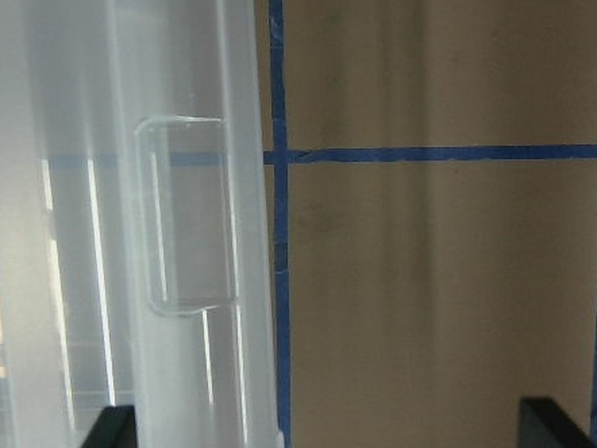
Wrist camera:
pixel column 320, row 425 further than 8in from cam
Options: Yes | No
Yes
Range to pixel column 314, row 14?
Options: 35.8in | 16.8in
16.8in
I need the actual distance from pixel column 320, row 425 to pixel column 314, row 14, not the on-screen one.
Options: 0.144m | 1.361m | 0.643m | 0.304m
0.304m
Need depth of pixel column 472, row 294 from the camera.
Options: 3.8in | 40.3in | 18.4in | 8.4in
18.4in
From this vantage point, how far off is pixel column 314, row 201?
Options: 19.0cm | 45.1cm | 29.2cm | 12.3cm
45.1cm
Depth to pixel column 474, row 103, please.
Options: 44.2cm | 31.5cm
44.2cm
